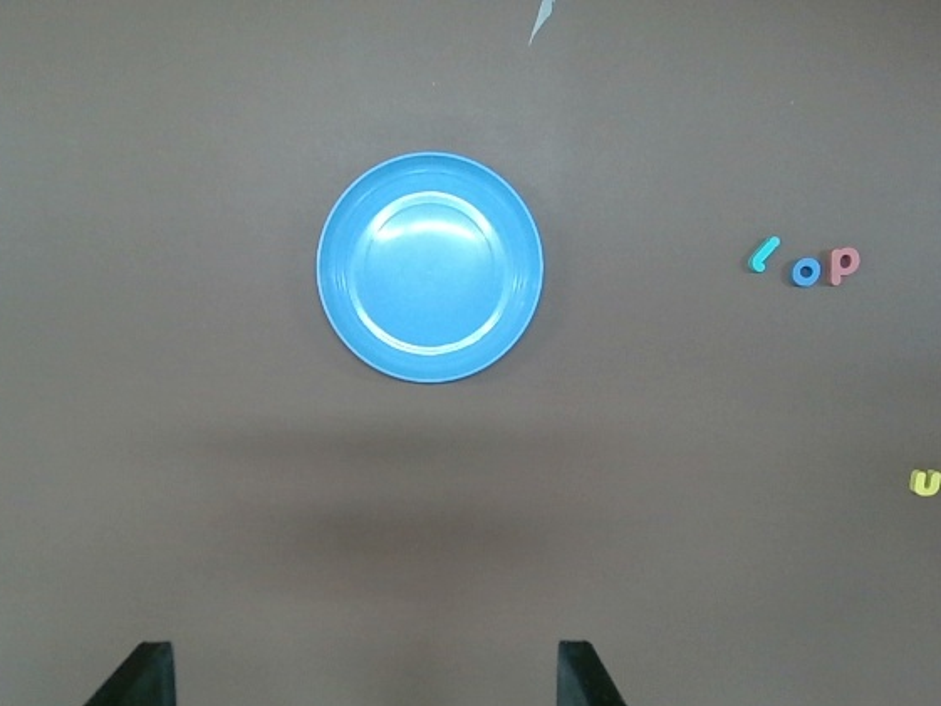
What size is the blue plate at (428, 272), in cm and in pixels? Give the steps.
True size: about 19.7 cm
Edges: (430, 153), (430, 381)
Apparent size = 381 - 153 = 228 px
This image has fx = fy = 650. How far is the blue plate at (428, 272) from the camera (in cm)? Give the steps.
Depth = focal length * true size / apparent size = 650 * 19.7 / 228 = 56.2 cm
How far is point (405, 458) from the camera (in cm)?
62.5
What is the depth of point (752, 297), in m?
0.59
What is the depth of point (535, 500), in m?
0.63
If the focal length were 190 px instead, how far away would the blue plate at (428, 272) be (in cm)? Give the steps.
Depth = focal length * true size / apparent size = 190 * 19.7 / 228 = 16.4 cm
